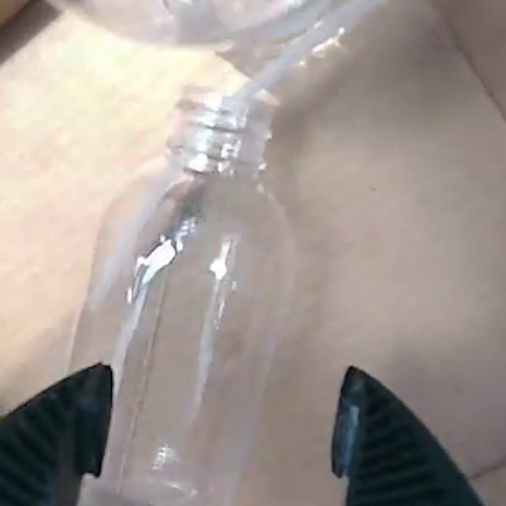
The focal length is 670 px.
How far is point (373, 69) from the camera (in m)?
0.14
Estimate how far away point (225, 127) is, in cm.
14.6
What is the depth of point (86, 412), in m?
0.11
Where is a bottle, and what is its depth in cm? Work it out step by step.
Position in the image: (187, 298)
Edge pixels: (74, 337), (263, 383)
Apparent size = √((263 − 74)² + (383 − 337)²) = 195 px
Real size ≈ 4.8 cm
Depth = focal length × real size / apparent size = 670 × 4.8 / 195 = 16.5 cm
